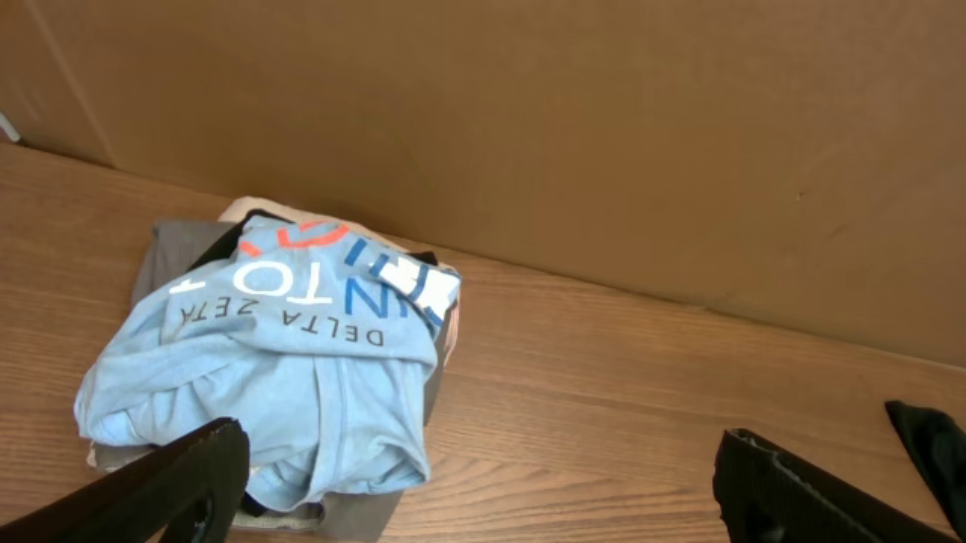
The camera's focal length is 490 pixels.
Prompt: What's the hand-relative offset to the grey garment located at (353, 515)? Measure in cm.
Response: You'd move 11.0 cm left, 29.3 cm down and 20.8 cm forward.

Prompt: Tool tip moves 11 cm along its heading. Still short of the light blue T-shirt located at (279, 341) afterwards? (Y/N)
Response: Y.

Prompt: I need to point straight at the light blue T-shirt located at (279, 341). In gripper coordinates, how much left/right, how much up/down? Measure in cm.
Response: The alignment correction needed for the light blue T-shirt located at (279, 341) in the gripper's own frame is 13.6 cm left and 11.2 cm down.

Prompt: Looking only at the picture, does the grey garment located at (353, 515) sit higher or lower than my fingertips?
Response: The grey garment located at (353, 515) is lower in the picture.

